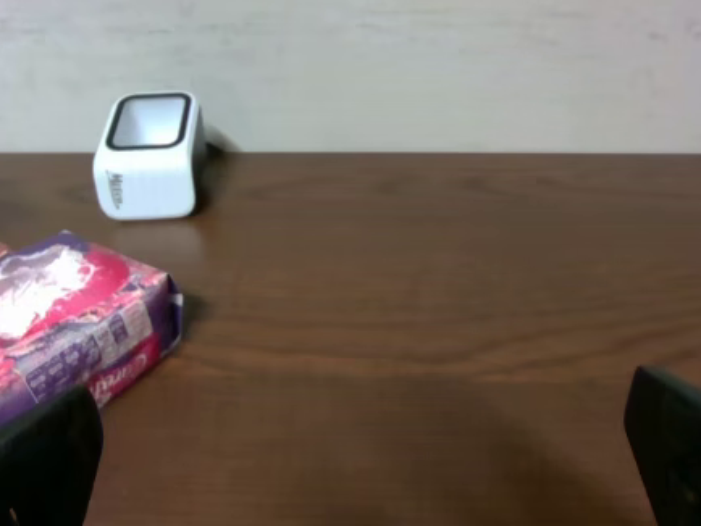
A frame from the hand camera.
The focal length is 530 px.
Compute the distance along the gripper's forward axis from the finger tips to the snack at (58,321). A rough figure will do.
163 mm
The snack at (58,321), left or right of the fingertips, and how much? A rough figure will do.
158 mm left
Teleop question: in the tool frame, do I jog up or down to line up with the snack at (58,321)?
down
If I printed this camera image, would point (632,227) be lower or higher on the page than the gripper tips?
higher
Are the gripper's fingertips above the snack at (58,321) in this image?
no
